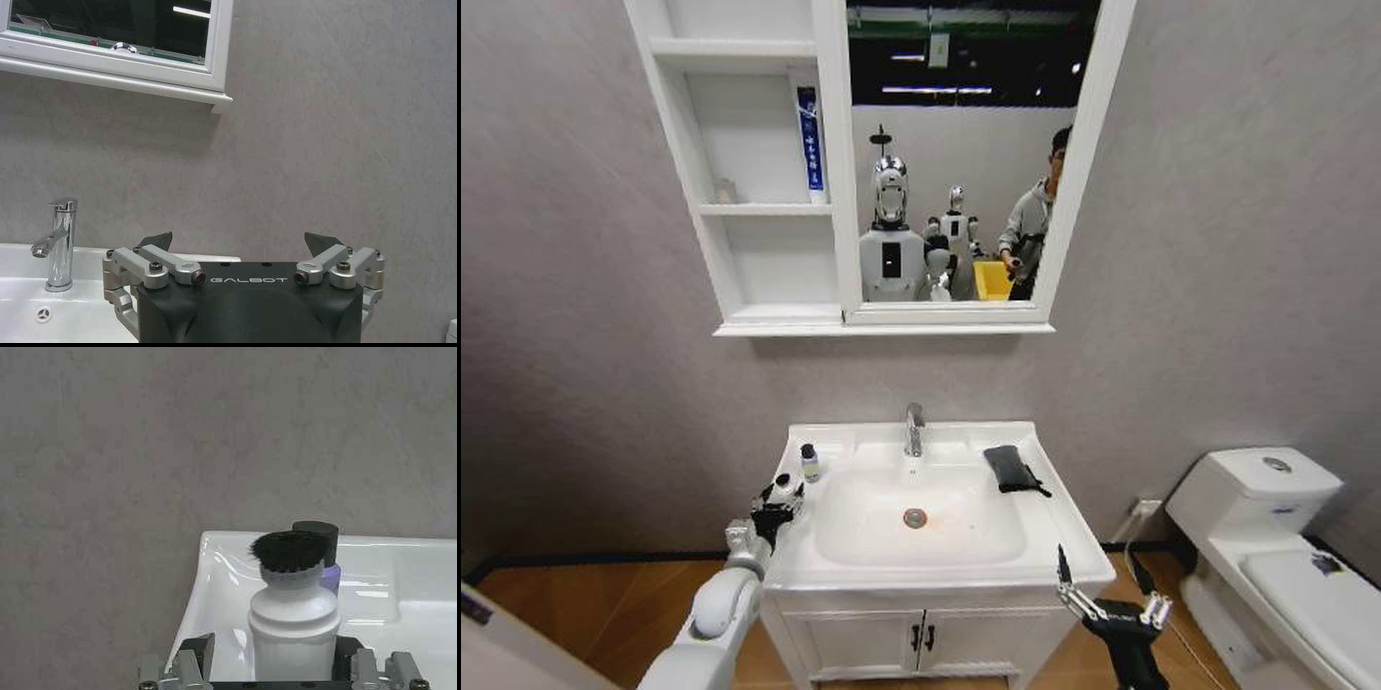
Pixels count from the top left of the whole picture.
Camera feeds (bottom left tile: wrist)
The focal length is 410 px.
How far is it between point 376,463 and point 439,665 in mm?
217

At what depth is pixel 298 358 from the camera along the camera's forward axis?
1.385 ft

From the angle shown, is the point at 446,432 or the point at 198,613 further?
the point at 446,432

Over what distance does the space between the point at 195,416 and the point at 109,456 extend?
0.105 meters

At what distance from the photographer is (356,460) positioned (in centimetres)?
44.3

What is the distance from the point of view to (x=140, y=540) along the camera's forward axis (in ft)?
1.566

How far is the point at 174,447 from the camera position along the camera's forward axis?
1.476ft

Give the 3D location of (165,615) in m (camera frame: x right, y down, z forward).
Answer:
(-0.079, 0.121, 0.500)

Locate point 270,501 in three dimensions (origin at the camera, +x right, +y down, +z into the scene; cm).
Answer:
(4.8, -1.8, 45.9)

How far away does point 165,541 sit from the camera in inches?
18.75

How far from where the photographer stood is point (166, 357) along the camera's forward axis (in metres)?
0.429

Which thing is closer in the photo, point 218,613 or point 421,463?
point 218,613

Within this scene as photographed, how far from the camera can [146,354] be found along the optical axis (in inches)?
16.90

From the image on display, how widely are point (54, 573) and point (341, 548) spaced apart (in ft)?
1.118

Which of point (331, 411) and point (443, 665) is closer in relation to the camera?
point (443, 665)

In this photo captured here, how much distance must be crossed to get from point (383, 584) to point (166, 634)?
27.1 cm

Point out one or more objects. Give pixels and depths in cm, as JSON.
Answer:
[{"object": "white brush-capped bottle", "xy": [293, 615], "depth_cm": 18.3}]

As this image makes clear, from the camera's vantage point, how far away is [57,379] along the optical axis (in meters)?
0.440
